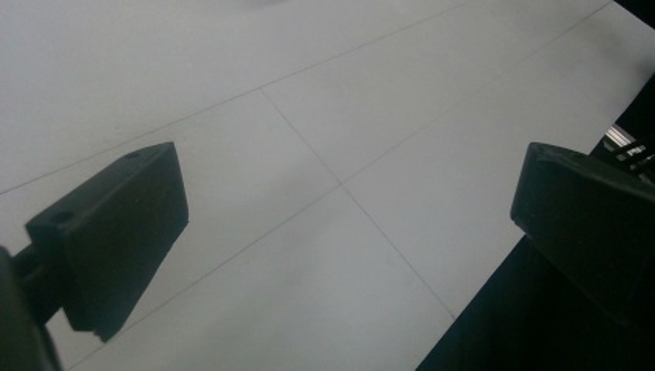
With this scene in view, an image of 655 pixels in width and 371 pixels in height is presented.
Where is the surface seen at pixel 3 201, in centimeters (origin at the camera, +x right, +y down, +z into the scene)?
(-16.2, 0.8, 16.7)

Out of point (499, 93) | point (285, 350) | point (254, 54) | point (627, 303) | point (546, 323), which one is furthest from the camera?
point (499, 93)

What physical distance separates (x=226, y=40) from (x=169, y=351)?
0.699 feet

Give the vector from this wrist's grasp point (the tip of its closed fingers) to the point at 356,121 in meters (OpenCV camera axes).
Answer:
(0.017, -0.044, 0.145)

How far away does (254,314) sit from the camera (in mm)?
173

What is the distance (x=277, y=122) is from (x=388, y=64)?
123 mm

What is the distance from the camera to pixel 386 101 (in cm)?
27.1

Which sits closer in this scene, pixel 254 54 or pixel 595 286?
pixel 595 286

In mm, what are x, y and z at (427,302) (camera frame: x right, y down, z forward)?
(60, 70, 202)

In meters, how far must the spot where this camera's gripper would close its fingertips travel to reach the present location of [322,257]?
0.102

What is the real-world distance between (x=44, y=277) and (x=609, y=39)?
1.938 feet

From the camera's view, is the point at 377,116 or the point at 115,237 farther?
the point at 377,116

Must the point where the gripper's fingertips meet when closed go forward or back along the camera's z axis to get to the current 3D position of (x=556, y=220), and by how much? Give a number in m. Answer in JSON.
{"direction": "back", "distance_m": 0.033}

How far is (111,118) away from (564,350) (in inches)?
12.44

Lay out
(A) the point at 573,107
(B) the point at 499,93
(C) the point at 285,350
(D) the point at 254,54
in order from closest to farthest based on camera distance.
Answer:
(C) the point at 285,350, (D) the point at 254,54, (B) the point at 499,93, (A) the point at 573,107

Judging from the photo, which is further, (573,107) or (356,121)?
(573,107)

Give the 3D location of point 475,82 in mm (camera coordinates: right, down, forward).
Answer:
(138, -97, 313)

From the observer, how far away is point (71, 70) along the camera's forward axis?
0.210 m

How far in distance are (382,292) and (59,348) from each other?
15.8 centimetres

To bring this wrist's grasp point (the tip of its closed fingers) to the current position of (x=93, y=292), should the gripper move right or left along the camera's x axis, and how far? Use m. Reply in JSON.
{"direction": "left", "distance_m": 0.046}

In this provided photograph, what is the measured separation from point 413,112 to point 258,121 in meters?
0.126

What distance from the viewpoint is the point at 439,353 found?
0.620 ft

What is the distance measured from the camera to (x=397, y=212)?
22.6 centimetres

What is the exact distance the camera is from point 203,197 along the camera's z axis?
195mm

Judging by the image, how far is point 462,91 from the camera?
0.992 feet

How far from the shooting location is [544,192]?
0.078m

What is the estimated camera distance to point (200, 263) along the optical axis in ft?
0.583
